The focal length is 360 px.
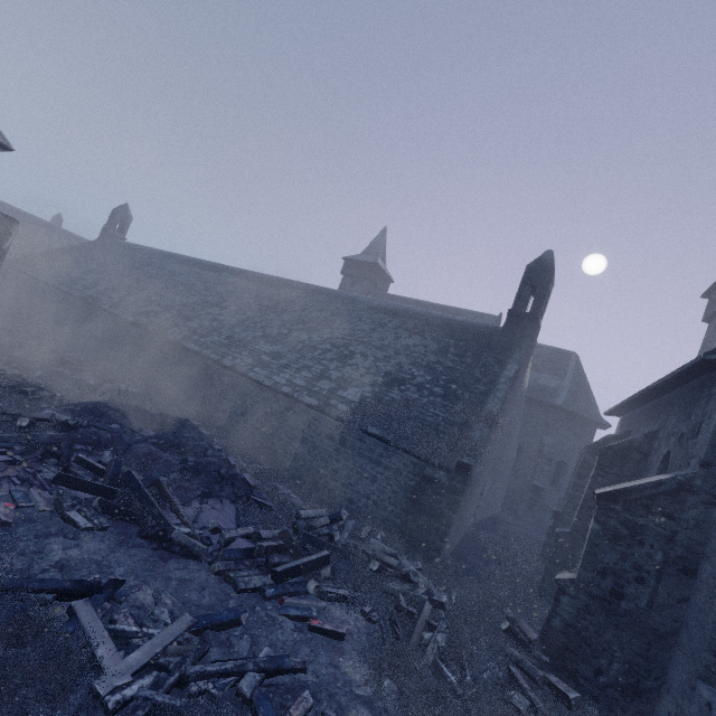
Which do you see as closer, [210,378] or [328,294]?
[210,378]

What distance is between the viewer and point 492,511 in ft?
64.5

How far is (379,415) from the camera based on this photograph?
484 inches

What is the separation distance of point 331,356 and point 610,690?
41.8 feet

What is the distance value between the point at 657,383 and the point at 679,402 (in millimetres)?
802

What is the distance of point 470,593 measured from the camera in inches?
358

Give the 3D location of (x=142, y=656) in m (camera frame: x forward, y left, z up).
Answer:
(4.47, 2.69, -3.72)

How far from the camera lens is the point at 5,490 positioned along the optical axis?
6.79 metres

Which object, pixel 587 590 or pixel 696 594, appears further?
pixel 587 590

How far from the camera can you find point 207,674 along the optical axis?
4555 millimetres

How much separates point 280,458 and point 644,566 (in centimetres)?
1093

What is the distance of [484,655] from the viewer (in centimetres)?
718

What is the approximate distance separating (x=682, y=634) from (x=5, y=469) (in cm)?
1273

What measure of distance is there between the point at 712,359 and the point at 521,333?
30.2 feet

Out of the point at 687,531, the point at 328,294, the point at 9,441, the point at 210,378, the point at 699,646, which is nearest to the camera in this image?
the point at 699,646

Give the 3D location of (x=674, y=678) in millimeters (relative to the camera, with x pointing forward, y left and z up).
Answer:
(5691, -5024, -5096)

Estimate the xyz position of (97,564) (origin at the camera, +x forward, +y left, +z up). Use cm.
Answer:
(589, 428, -340)

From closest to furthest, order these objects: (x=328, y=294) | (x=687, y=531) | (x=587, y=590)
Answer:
(x=687, y=531) → (x=587, y=590) → (x=328, y=294)

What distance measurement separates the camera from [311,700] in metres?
4.80

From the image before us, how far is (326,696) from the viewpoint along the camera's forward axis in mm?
5047

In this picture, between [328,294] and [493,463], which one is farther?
[328,294]

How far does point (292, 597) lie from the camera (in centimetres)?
673

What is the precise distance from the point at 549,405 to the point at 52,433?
977 inches
